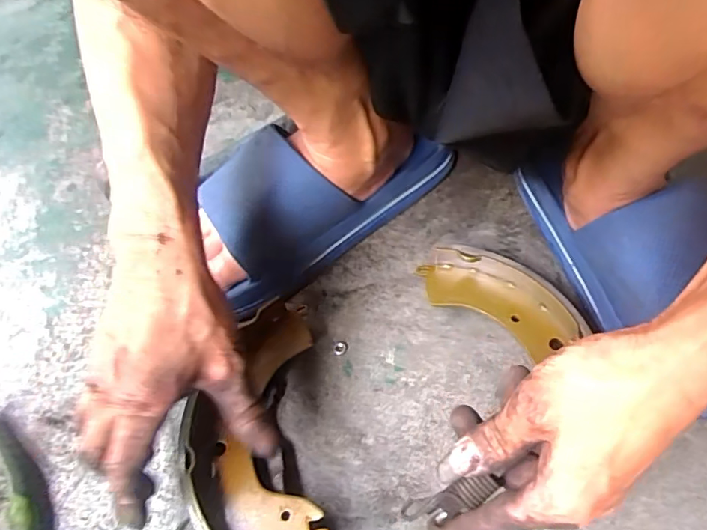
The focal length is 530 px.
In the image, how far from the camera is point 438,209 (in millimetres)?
488

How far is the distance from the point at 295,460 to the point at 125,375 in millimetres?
130

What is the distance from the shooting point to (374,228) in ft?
1.572

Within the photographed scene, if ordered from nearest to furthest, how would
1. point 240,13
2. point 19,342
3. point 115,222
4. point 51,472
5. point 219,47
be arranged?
1. point 240,13
2. point 219,47
3. point 115,222
4. point 51,472
5. point 19,342

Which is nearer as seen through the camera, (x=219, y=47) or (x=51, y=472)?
(x=219, y=47)

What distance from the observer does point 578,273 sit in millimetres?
400

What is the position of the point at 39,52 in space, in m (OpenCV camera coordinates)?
(-0.377, -0.255, 0.736)

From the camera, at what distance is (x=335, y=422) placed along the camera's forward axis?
1.237ft

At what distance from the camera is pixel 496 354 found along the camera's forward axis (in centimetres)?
39.0

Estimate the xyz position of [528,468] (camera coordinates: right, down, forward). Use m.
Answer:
(0.089, 0.104, 0.250)

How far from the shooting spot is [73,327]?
46.8cm

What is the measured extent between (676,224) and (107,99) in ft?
1.227

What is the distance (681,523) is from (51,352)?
487mm

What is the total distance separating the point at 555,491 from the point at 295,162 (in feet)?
1.012

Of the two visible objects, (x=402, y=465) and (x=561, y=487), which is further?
(x=402, y=465)

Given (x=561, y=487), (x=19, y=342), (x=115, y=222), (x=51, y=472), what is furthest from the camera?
(x=19, y=342)

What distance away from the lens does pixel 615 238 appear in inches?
13.90

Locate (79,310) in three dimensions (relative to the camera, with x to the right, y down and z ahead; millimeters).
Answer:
(-230, 42, 482)

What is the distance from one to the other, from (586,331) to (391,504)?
0.581 feet

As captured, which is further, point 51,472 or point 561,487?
point 51,472

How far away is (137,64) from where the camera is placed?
1.112 ft

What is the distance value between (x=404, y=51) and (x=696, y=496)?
323 mm

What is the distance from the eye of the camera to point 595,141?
0.340 m
